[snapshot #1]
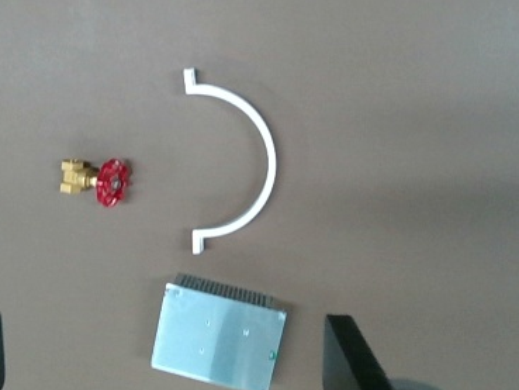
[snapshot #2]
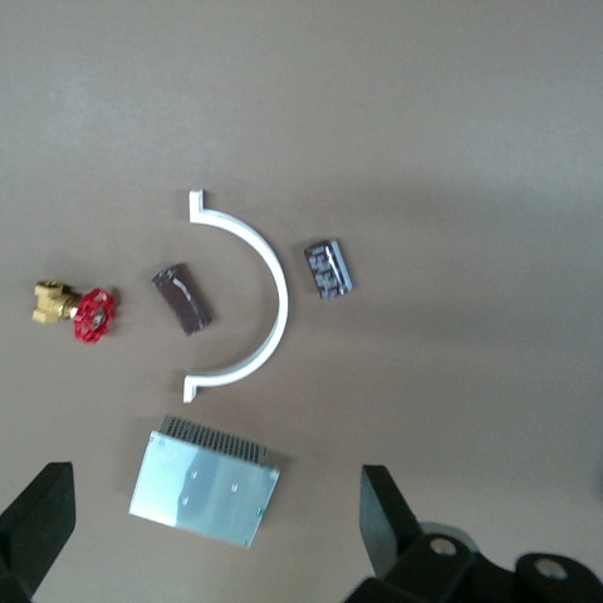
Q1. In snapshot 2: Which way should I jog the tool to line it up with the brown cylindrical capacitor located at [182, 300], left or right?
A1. From what I can see, left.

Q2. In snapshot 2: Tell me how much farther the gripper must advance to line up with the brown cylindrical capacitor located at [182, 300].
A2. 11.0 inches from the fingertips.

